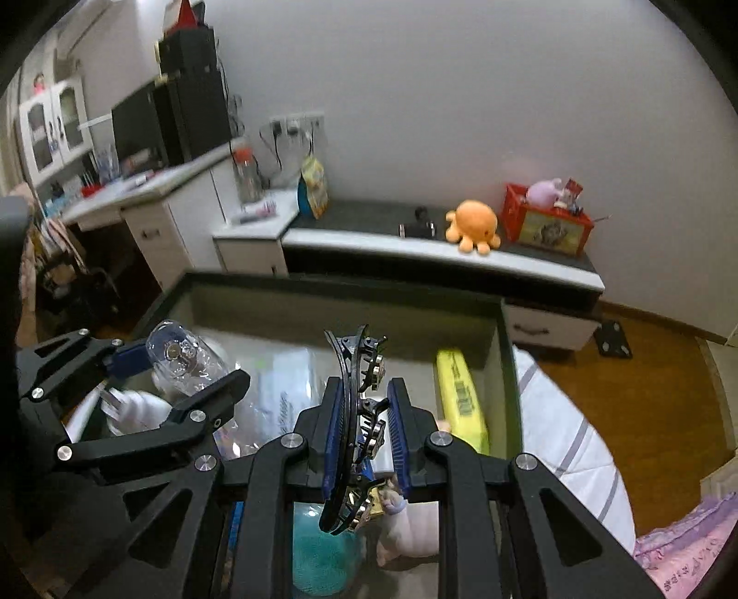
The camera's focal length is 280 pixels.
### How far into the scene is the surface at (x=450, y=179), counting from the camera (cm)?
Looks like 96.7 cm.

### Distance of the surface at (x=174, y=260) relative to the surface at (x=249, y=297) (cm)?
About 87.7 cm, straight-line.

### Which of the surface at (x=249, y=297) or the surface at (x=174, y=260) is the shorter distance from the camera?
That would be the surface at (x=249, y=297).

